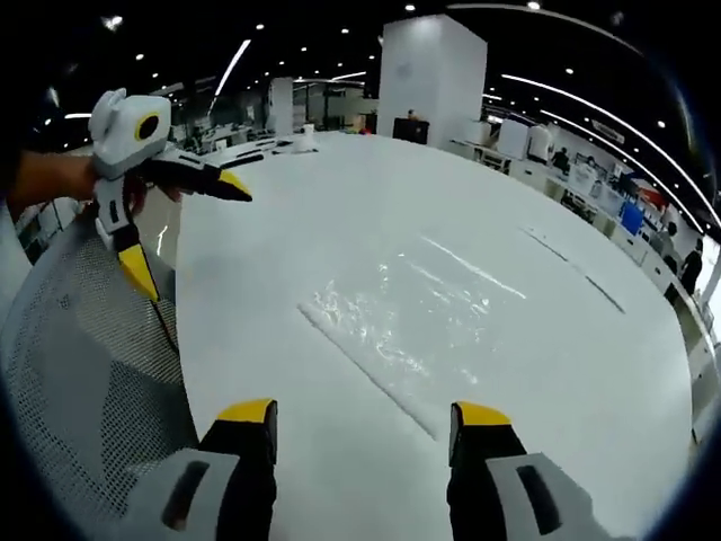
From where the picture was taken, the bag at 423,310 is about 23 cm away.
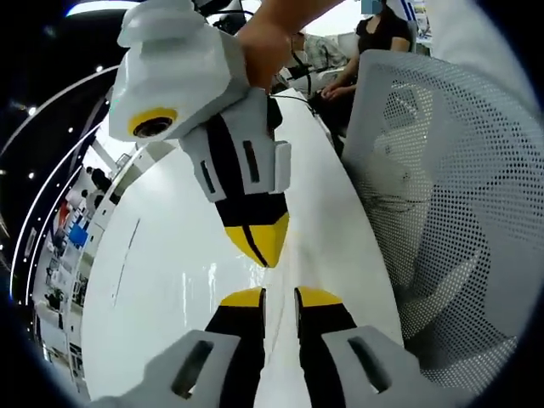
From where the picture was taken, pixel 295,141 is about 34 cm away.
